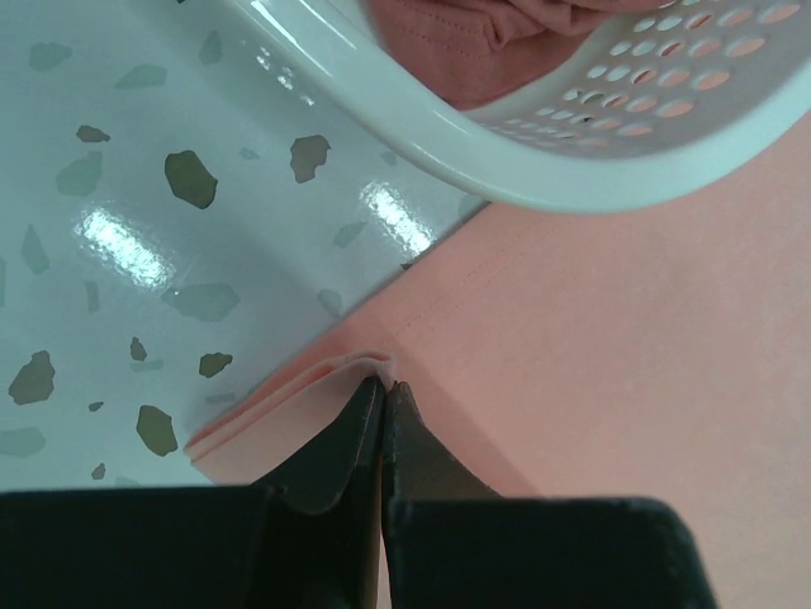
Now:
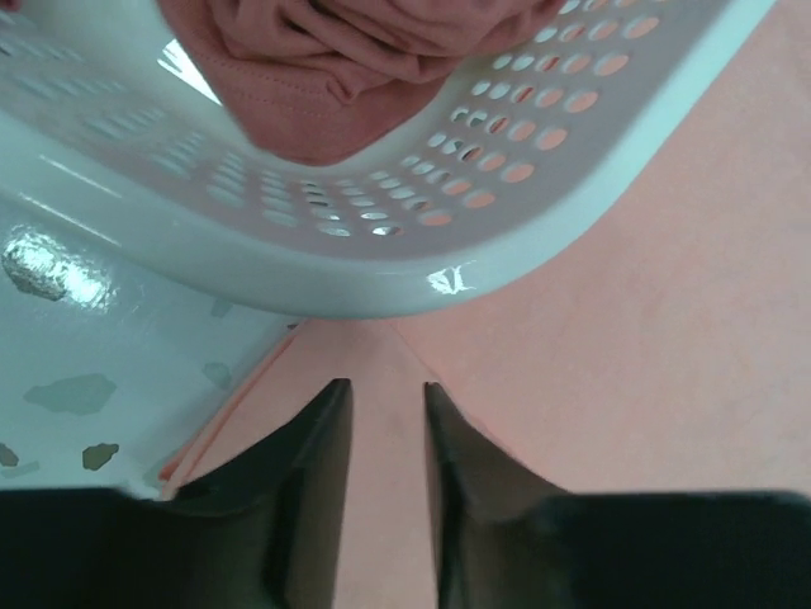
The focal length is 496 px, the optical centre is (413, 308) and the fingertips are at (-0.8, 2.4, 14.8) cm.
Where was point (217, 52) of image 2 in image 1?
out of view
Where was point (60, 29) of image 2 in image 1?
out of view
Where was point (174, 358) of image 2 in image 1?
[295, 279]
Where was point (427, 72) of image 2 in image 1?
[577, 24]
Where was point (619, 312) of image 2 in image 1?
[717, 297]
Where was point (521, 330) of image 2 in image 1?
[619, 298]
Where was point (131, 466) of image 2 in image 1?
[238, 379]
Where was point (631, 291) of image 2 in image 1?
[733, 275]
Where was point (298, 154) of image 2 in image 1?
[442, 93]
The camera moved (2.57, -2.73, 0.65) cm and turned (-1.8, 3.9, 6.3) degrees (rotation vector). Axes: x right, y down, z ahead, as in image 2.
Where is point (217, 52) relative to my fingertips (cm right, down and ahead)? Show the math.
In image 1: out of view, so can't triangulate
Estimated depth ≈ 13.4 cm
Right of the camera = (x - centre x) × depth / focal length = (217 - 413) × 13.4 / 496 = -5.3 cm
Down from the camera = (y - centre y) × depth / focal length = (52 - 308) × 13.4 / 496 = -6.9 cm
From the fingertips = (right, down, depth) - fingertips = (-5.3, -6.9, 13.4) - (-0.8, 2.4, 14.8) = (-4.5, -9.3, -1.4) cm
Between the fingers? no
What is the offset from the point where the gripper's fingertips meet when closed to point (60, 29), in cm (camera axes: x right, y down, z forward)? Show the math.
In image 1: out of view, so can't triangulate
Estimated depth ≈ 12.8 cm
Right of the camera ≈ -9.3 cm
Down from the camera ≈ -7.3 cm
From the fingertips = (right, down, depth) - fingertips = (-9.3, -7.3, 12.8) - (-0.8, 2.4, 14.8) = (-8.5, -9.7, -2.0) cm
Between the fingers? no
